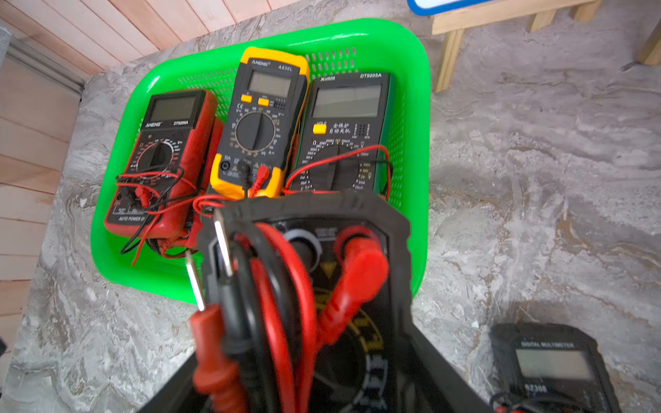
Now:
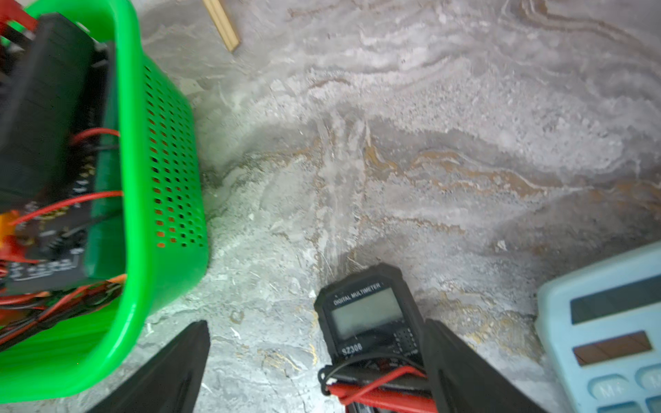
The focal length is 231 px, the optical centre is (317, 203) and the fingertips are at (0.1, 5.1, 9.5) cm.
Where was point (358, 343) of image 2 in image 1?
[543, 385]
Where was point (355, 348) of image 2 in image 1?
[539, 389]
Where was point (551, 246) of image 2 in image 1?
out of view
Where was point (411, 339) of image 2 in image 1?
[601, 402]
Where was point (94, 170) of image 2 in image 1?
[371, 176]
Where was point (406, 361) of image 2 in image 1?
out of view
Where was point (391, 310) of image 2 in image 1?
[581, 370]
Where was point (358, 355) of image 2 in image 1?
[546, 396]
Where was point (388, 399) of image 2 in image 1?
out of view
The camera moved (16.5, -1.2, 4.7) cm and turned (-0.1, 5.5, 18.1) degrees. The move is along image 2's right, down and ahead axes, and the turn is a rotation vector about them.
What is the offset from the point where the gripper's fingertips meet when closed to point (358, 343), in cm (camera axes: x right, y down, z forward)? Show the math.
Match in image 1: (543, 385)
Lens distortion: small
Without the rotation = (543, 385) rotated by (0.1, -5.5, -18.1) degrees = (543, 299)
Shift in x = 543 - 358 = 185 px
Pixels from centre = 543 - 317 = 226 px
Depth = (focal length · move right - pixels from centre · move ahead) / shift = (231 · 16.5 - 226 · 4.7) / 185 = (3811.5 - 1062.2) / 185 = 2749.3 / 185 = 14.9 cm
Right of the camera ≈ 2.7 cm
Down from the camera ≈ 8.4 cm
From the fingertips = (right, down, depth) - fingertips = (2.7, 8.4, 14.9) - (0.1, 5.1, 9.5) = (2.6, 3.3, 5.4) cm
Between the fingers? no
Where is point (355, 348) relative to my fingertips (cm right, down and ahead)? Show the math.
Match in image 1: (539, 389)
Lens distortion: small
Without the rotation = (539, 389) rotated by (0.1, -5.5, -18.1) degrees = (541, 304)
Shift in x = 541 - 355 = 186 px
Pixels from centre = 541 - 317 = 224 px
Depth = (focal length · move right - pixels from centre · move ahead) / shift = (231 · 16.5 - 224 · 4.7) / 186 = (3811.5 - 1052.8) / 186 = 2758.7 / 186 = 14.8 cm
Right of the camera ≈ 2.5 cm
Down from the camera ≈ 8.7 cm
From the fingertips = (right, down, depth) - fingertips = (2.5, 8.7, 14.8) - (0.1, 5.1, 9.5) = (2.4, 3.6, 5.3) cm
Between the fingers? no
